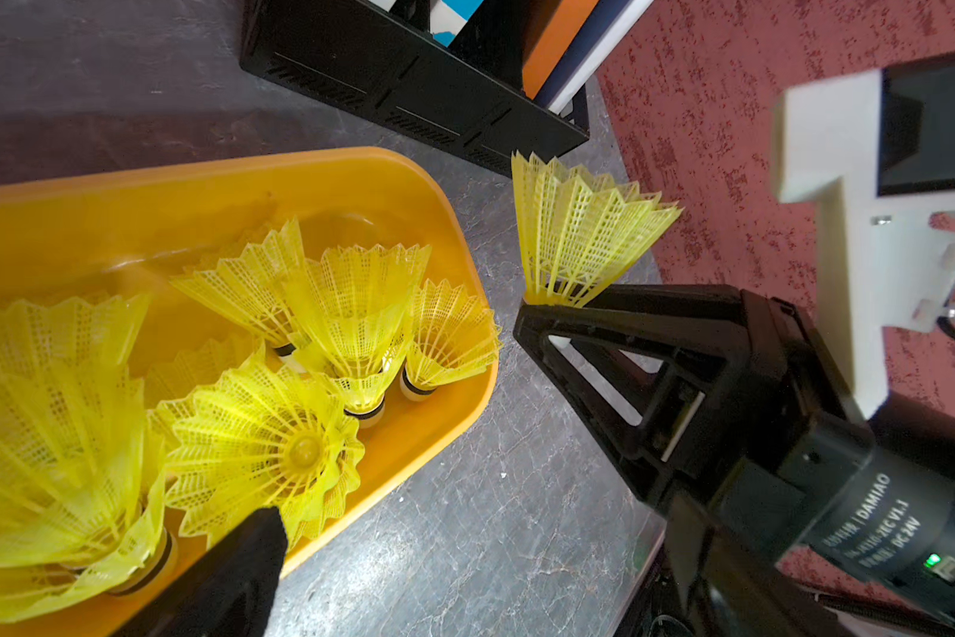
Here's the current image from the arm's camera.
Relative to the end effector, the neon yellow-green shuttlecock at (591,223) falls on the right.
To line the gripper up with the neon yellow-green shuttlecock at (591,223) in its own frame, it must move two inches up.
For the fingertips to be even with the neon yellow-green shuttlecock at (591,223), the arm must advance three inches.
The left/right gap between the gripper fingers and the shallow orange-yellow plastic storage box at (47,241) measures seven inches to the left.
